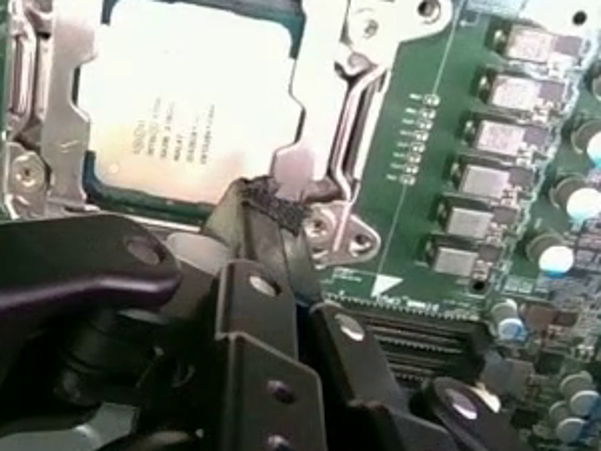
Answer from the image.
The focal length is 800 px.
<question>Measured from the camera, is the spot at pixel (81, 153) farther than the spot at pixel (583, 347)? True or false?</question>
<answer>False</answer>
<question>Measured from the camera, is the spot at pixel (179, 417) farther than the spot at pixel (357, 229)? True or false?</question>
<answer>False</answer>
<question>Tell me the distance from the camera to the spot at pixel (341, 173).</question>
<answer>Around 18.6 centimeters</answer>
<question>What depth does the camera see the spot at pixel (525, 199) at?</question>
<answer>Around 19.6 centimeters</answer>
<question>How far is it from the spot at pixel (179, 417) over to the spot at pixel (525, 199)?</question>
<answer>Around 12.2 centimeters</answer>
